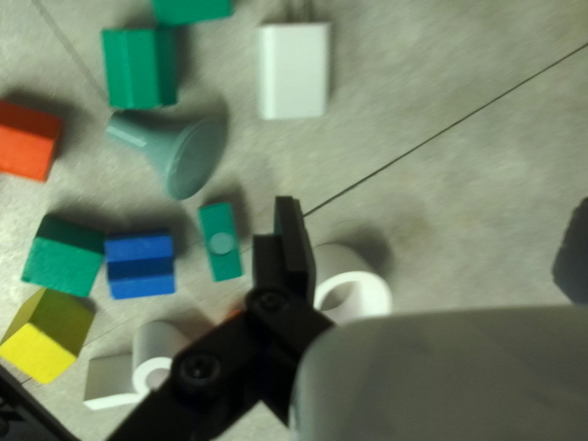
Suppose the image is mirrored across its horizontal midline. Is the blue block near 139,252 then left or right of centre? Left.
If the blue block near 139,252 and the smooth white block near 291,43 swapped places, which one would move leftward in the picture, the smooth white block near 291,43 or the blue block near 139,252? The smooth white block.
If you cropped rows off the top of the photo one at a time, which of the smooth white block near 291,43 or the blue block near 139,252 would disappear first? The smooth white block.
